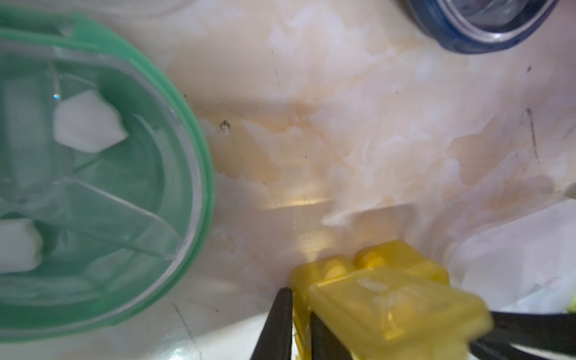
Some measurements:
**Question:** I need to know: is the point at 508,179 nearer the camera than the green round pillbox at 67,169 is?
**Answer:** No.

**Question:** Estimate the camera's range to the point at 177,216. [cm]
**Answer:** It's roughly 6.4 centimeters from the lens.

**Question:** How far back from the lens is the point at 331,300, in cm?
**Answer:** Maybe 7.5 centimeters.

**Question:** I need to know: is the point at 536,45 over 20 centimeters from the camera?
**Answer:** No.

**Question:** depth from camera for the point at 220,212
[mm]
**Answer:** Looks like 81 millimeters.

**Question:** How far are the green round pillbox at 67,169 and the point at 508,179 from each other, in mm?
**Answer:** That's roughly 181 millimeters.

